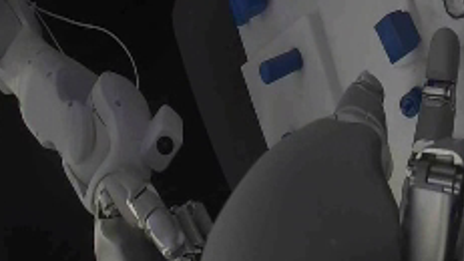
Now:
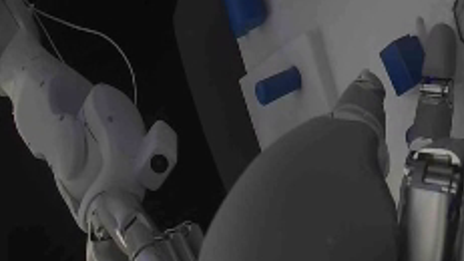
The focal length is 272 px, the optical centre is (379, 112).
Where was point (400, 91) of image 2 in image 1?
[394, 59]
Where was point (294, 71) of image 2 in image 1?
[295, 52]
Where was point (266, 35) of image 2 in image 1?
[267, 21]
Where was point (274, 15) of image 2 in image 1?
[274, 1]
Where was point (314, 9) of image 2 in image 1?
out of view
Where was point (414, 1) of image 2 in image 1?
out of view
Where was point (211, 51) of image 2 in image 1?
[212, 42]
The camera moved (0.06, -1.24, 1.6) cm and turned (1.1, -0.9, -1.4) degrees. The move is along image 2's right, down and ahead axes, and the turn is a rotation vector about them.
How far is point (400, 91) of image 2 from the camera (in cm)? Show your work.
Same point in image 1: (394, 59)
Lens distortion: too large to triangulate
Depth: about 14.0 cm
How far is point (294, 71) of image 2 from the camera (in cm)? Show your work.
Same point in image 1: (295, 52)
Lens distortion: too large to triangulate
Depth: about 21.3 cm
